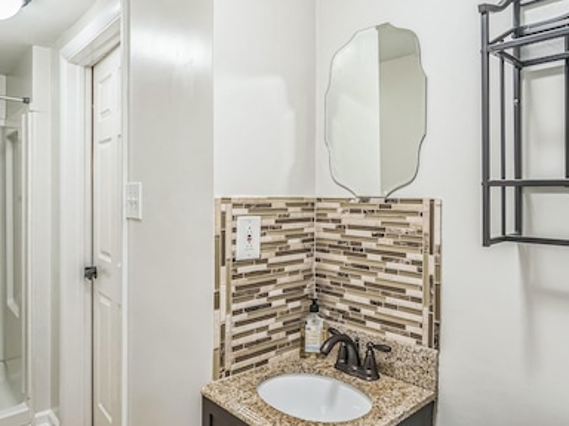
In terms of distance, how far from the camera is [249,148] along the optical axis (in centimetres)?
135

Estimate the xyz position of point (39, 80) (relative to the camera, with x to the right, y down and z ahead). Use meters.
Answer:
(-1.44, -0.81, 2.72)

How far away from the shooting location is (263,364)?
1.41 m

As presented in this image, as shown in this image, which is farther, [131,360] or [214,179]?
[131,360]

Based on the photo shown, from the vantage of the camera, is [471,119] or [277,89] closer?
[471,119]

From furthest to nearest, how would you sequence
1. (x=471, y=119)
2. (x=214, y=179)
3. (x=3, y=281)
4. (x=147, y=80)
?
(x=3, y=281), (x=147, y=80), (x=214, y=179), (x=471, y=119)

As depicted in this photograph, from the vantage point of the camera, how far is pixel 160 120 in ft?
5.10

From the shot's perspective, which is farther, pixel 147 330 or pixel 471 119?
pixel 147 330

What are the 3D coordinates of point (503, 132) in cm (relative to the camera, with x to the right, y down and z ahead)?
(54, -20, 94)

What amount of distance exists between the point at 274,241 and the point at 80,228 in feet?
5.26

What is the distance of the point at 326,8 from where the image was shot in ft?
4.85

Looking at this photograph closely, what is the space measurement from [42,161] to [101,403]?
1447 millimetres

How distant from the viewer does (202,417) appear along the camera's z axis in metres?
1.34

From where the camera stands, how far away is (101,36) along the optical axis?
2060 millimetres

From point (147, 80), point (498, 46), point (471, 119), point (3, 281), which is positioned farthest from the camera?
point (3, 281)

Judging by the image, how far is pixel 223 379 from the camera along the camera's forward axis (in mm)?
1323

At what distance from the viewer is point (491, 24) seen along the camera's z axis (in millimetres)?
1008

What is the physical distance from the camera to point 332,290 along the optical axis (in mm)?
1472

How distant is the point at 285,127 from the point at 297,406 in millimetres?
896

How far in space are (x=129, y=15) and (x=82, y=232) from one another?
52.2 inches

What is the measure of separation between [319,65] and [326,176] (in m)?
0.42

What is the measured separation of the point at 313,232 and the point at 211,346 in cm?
50

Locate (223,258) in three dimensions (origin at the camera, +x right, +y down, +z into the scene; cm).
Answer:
(-17, 13, 130)
